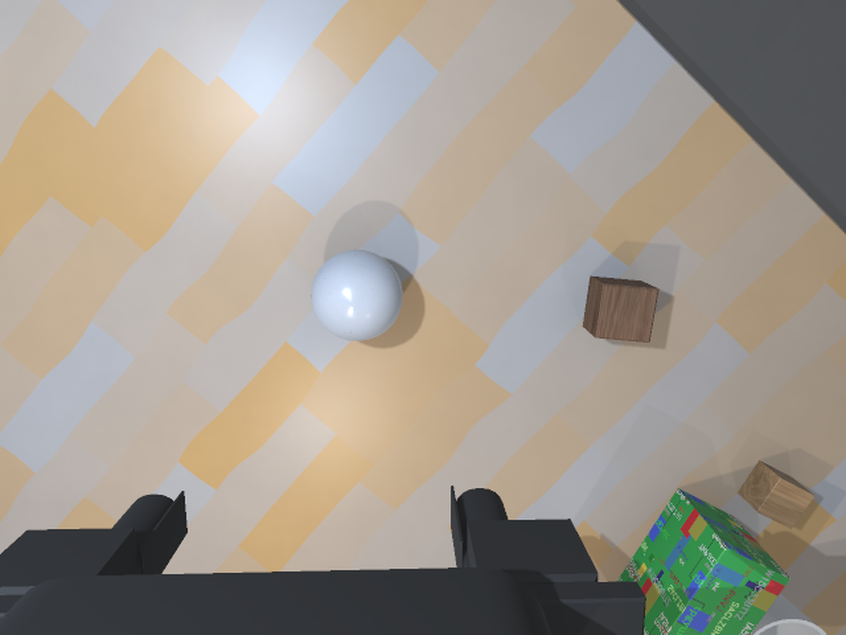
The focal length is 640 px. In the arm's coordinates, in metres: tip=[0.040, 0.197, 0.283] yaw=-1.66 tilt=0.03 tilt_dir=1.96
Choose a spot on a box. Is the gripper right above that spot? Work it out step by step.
Box: pixel (702, 572)
Spot straight below the gripper: (382, 307)
Error right in the picture ≈ 0.231 m
Error up in the picture ≈ -0.190 m
Picture right, in the arm's axes = (cos(yaw), sin(yaw)) = (cos(-1.66), sin(-1.66)) = (-0.089, -0.996)
Picture up, in the arm's axes = (-sin(yaw), cos(yaw)) = (0.996, -0.089)
Move = error right * picture right + error up * picture up = 0.231 * (-0.089, -0.996) + (-0.190) * (0.996, -0.089) = (-0.210, -0.213) m
New position = tip + move = (0.040, 0.197) + (-0.210, -0.213) = (-0.170, -0.016) m
Distance to move = sqrt((-0.210)^2 + (-0.213)^2) = 0.299 m
Lined up (within 0.02 m)? 0.299 >= 0.02, so no
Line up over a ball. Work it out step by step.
Ball: pixel (356, 295)
Spot straight below the gripper: (382, 307)
Error right in the picture ≈ -0.017 m
Error up in the picture ≈ 0.010 m
Picture right, in the arm's axes = (cos(yaw), sin(yaw)) = (cos(-1.66), sin(-1.66)) = (-0.089, -0.996)
Picture up, in the arm's axes = (-sin(yaw), cos(yaw)) = (0.996, -0.089)
Move = error right * picture right + error up * picture up = -0.017 * (-0.089, -0.996) + 0.010 * (0.996, -0.089) = (0.011, 0.016) m
New position = tip + move = (0.040, 0.197) + (0.011, 0.016) = (0.051, 0.213) m
Distance to move = sqrt(0.011^2 + 0.016^2) = 0.019 m
Lined up already (within 0.02 m)? 0.019 < 0.02, so yes
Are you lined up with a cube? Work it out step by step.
Cube: pixel (620, 308)
Spot straight below the gripper: (382, 307)
Error right in the picture ≈ 0.172 m
Error up in the picture ≈ -0.005 m
Picture right, in the arm's axes = (cos(yaw), sin(yaw)) = (cos(-1.66), sin(-1.66)) = (-0.089, -0.996)
Picture up, in the arm's axes = (-sin(yaw), cos(yaw)) = (0.996, -0.089)
Move = error right * picture right + error up * picture up = 0.172 * (-0.089, -0.996) + (-0.005) * (0.996, -0.089) = (-0.020, -0.171) m
New position = tip + move = (0.040, 0.197) + (-0.020, -0.171) = (0.020, 0.026) m
Distance to move = sqrt((-0.020)^2 + (-0.171)^2) = 0.172 m
Lined up (within 0.02 m)? 0.172 >= 0.02, so no
